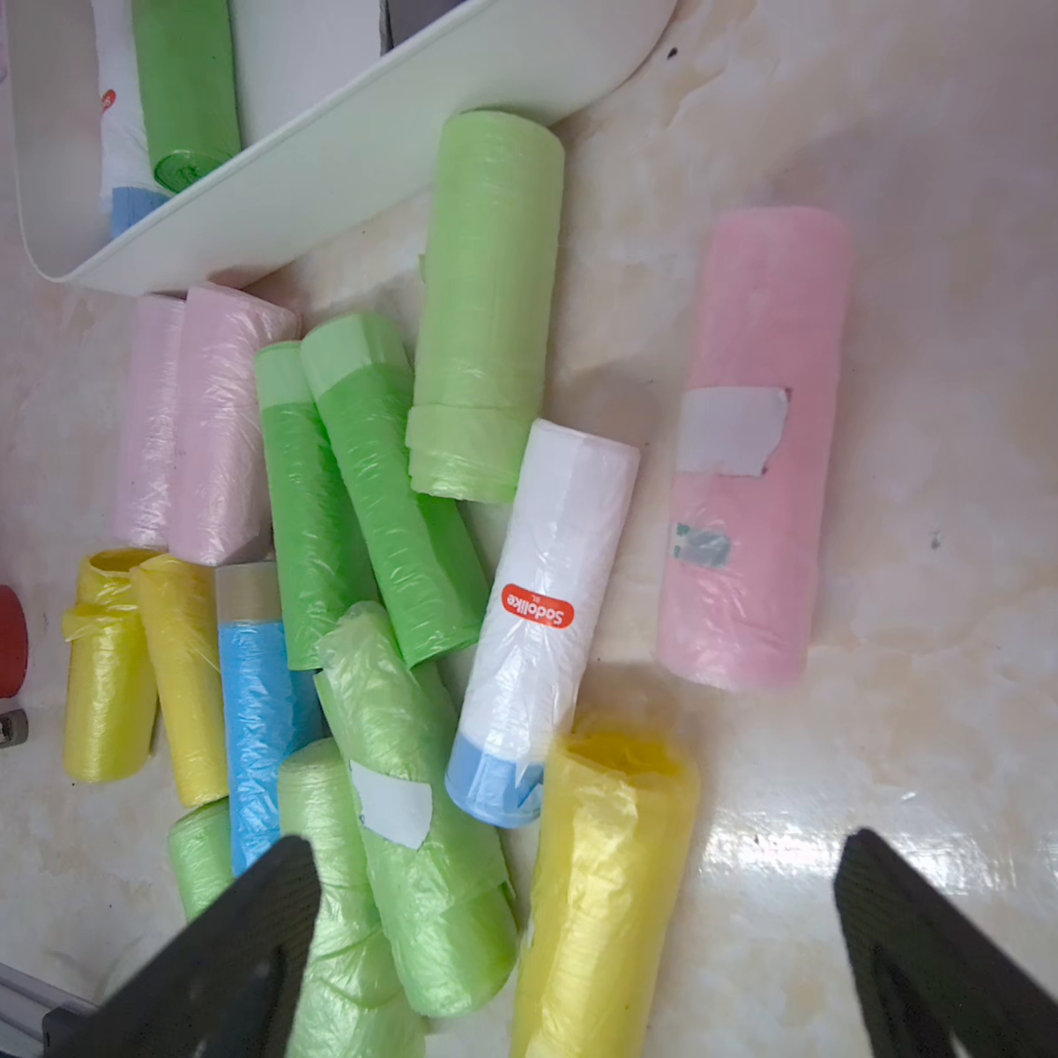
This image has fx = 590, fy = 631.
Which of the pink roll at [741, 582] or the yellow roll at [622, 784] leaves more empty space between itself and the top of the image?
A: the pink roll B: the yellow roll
B
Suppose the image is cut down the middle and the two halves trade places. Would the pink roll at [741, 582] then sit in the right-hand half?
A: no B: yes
A
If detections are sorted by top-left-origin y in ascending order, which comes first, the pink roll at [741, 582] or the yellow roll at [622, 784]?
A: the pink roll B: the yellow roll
A
